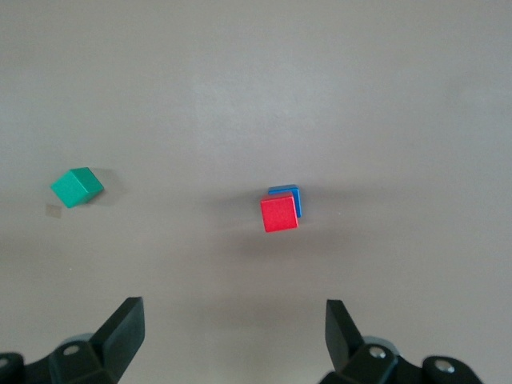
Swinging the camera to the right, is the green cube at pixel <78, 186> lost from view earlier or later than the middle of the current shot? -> Earlier
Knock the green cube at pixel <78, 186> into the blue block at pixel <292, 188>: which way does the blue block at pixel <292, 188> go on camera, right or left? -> Right
